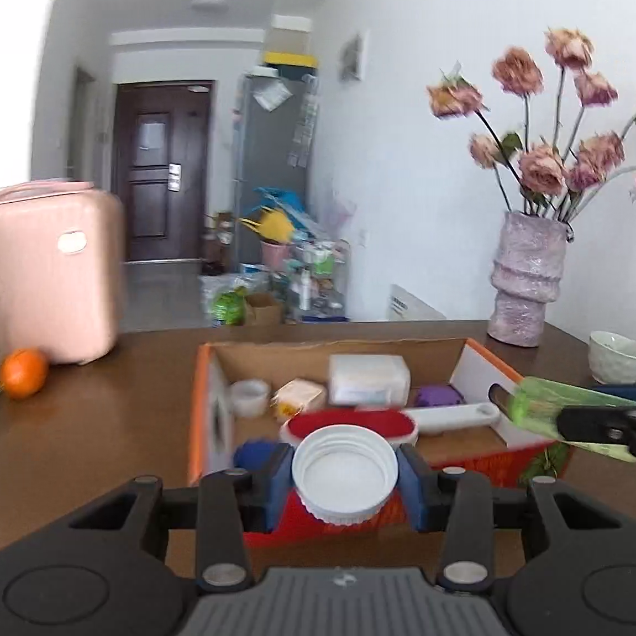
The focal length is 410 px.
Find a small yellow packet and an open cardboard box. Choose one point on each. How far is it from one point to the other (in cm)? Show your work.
Small yellow packet: at (299, 395), depth ≈ 42.3 cm
Open cardboard box: at (338, 348), depth ≈ 47.4 cm
Offset in the image plane ≈ 6.2 cm
Depth offset = 47.4 - 42.3 = 5.1 cm
Total distance = √(offset in the image plane² + depth offset²) = √(6.2² + 5.1²) = 8.0 cm
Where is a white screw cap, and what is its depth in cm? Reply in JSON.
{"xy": [345, 473], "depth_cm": 13.9}
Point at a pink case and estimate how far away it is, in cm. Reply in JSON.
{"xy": [29, 271], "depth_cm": 40.5}
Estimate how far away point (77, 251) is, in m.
0.43
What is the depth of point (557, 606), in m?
0.05
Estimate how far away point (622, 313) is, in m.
0.69
